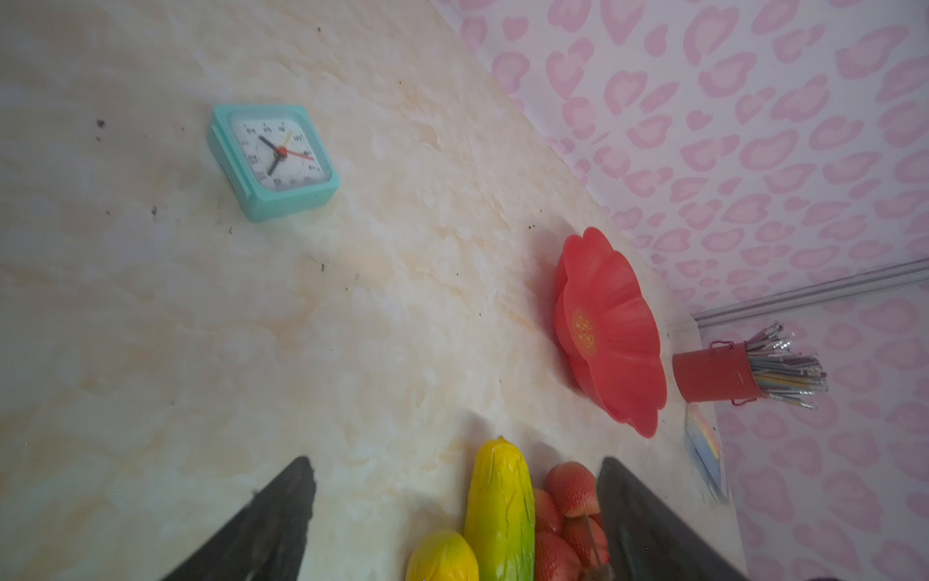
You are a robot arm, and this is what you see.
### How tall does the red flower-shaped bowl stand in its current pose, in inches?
2.0 in.

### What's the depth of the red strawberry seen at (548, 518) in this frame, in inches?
10.4 in.

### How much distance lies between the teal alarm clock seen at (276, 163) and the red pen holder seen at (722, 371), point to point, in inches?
28.9 in.

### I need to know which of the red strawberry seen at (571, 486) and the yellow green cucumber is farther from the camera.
The red strawberry.

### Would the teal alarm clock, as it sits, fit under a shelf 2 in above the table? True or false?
True.

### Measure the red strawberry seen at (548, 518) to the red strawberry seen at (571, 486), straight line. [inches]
1.2 in.

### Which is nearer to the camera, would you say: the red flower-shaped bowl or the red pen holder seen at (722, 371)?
The red flower-shaped bowl.

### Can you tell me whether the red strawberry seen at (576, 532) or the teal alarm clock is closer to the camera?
The teal alarm clock.

